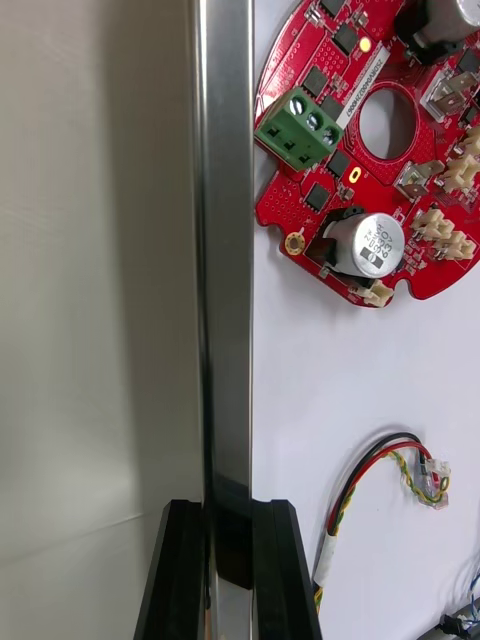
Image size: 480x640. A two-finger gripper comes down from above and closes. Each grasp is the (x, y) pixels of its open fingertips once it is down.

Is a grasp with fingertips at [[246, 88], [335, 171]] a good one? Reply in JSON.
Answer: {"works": true}

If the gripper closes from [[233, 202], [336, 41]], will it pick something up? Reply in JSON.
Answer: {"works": true}

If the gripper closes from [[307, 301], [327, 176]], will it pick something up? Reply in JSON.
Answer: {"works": false, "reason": "slips"}

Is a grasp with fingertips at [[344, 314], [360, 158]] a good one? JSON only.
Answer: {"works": true}

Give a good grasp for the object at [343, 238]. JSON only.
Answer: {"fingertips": [[346, 298], [362, 178]]}

